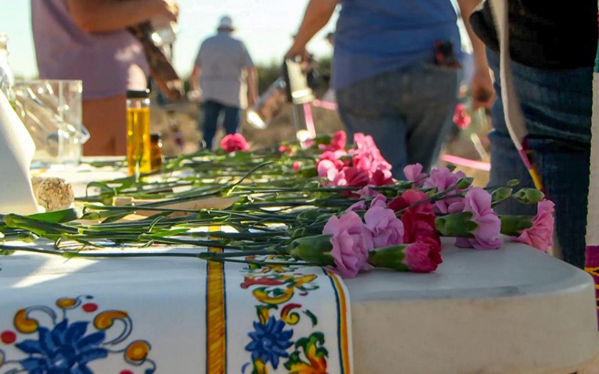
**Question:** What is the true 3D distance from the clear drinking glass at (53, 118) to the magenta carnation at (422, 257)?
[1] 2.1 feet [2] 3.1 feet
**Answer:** 2

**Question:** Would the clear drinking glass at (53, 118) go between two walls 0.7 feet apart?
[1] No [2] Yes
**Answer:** 2

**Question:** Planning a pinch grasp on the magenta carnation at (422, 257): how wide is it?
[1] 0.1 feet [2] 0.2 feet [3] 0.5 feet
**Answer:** 1

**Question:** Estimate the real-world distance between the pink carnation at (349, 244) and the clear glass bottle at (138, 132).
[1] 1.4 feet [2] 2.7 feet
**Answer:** 2

